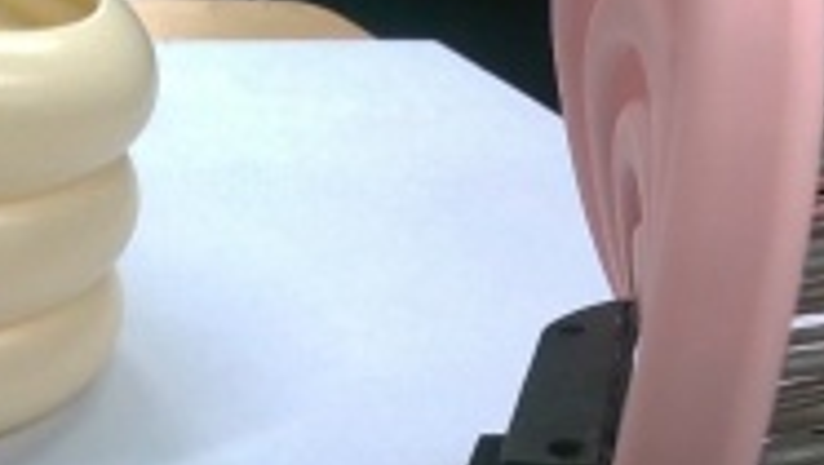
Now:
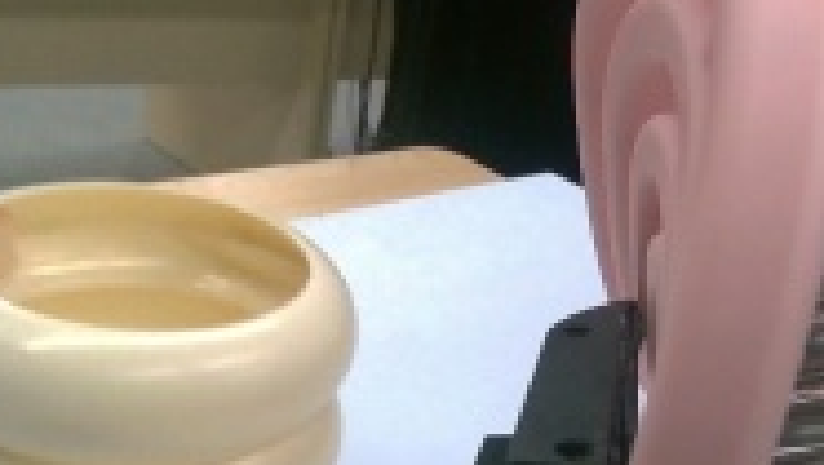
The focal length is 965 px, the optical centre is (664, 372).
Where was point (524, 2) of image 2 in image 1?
out of view
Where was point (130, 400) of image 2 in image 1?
out of view
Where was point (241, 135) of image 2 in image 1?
hidden
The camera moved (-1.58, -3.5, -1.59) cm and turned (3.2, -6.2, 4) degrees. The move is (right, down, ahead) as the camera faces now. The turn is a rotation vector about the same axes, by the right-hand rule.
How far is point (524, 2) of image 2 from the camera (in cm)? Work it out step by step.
Same point in image 1: out of view, so can't triangulate
Depth by eye ≈ 141.1 cm
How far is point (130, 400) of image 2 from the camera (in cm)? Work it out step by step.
Same point in image 1: out of view, so can't triangulate
Depth by eye ≈ 20.3 cm
